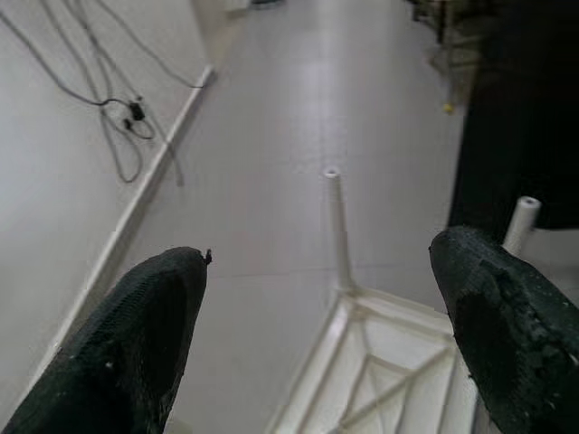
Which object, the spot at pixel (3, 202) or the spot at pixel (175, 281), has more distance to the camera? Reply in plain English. The spot at pixel (3, 202) is farther.
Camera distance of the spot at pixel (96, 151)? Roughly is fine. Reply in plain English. The camera is 113 cm from the spot at pixel (96, 151).
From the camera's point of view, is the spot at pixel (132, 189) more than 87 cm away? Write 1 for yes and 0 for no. 1
